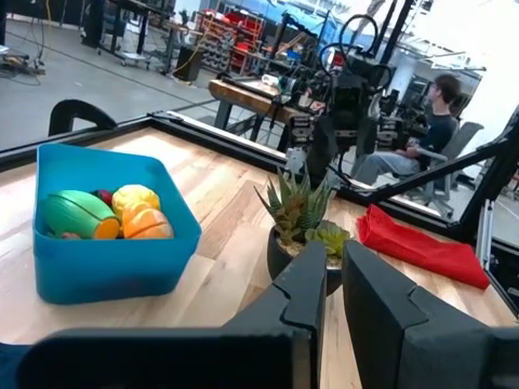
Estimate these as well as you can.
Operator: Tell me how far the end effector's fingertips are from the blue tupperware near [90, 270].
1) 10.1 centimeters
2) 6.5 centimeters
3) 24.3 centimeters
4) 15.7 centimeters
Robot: 3) 24.3 centimeters
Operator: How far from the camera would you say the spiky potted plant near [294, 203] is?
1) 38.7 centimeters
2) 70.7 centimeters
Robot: 1) 38.7 centimeters
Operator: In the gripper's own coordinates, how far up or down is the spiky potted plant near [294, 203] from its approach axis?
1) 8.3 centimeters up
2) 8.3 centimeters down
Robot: 2) 8.3 centimeters down
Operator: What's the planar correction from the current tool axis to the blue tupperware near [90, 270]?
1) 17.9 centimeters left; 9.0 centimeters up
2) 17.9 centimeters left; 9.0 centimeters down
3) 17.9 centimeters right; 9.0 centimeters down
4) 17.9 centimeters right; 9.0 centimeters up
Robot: 2) 17.9 centimeters left; 9.0 centimeters down
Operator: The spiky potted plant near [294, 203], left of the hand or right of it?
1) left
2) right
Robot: 1) left
